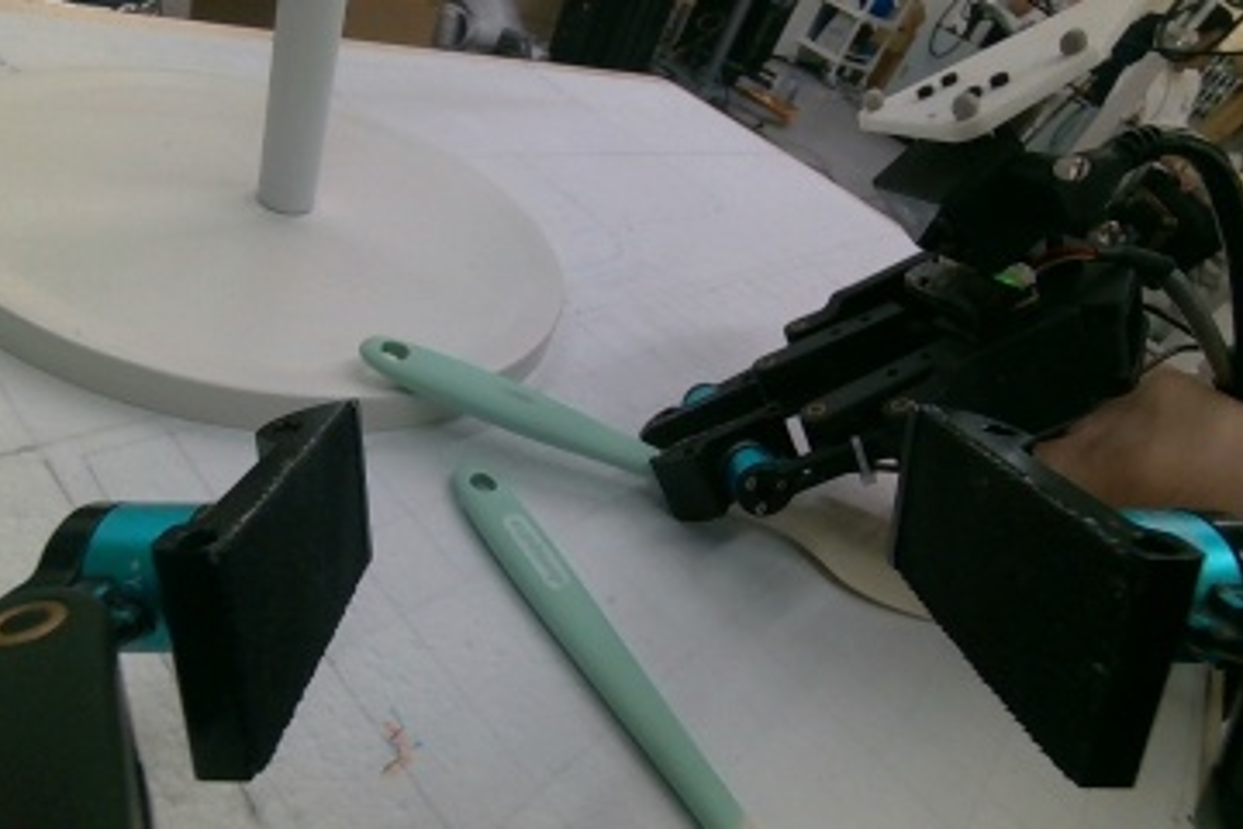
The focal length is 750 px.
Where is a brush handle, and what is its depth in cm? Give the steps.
Location: (433, 374)
Edges: (360, 347), (647, 458)
Apparent size = √((647 − 360)² + (458 − 347)²) = 308 px
True size ≈ 8.9 cm
Depth = focal length × true size / apparent size = 750 × 8.9 / 308 = 21.7 cm
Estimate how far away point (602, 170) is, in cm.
44.0
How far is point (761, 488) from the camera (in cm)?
20.6
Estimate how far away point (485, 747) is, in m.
0.152
